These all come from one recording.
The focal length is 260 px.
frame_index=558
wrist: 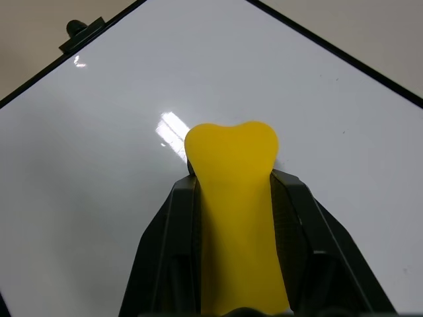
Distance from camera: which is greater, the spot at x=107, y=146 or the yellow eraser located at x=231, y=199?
the spot at x=107, y=146
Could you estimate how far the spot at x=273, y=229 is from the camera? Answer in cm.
8.8 cm
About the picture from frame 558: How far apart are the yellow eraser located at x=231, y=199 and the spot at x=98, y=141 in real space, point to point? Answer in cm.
7.4 cm
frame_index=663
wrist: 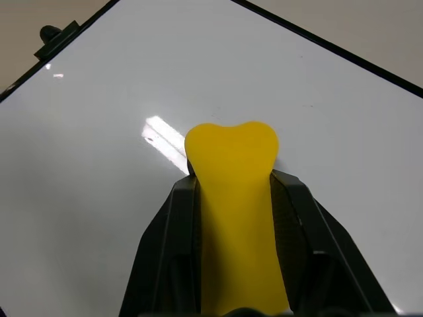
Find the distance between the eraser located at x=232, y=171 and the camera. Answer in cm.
9.5 cm
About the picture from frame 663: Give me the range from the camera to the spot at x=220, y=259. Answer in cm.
8.5 cm
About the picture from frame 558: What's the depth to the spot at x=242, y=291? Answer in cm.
8.2 cm
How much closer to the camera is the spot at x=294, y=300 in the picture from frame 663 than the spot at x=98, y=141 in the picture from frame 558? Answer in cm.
5.5 cm
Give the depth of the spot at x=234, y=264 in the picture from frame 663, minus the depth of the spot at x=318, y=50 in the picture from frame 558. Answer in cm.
-4.6 cm
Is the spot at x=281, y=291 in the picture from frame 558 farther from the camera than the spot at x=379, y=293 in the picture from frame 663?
yes
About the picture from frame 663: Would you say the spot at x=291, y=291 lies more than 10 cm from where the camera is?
no
